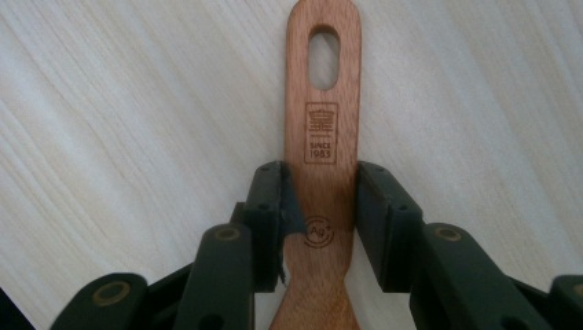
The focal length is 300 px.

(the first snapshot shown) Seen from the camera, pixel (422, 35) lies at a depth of 10.8 centimeters.
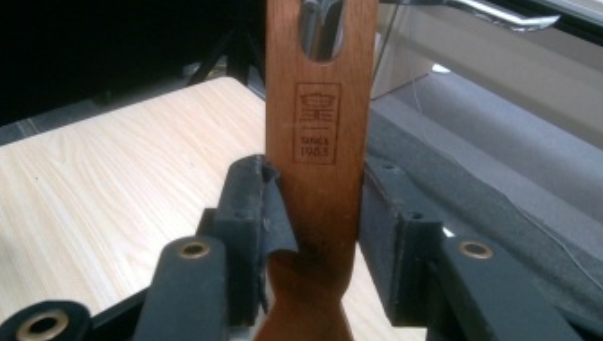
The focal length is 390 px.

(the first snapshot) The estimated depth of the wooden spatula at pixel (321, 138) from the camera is 9.4 centimeters.
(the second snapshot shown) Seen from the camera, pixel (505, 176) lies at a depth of 191.3 centimeters.
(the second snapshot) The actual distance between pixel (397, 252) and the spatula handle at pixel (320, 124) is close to 3.5 centimeters.
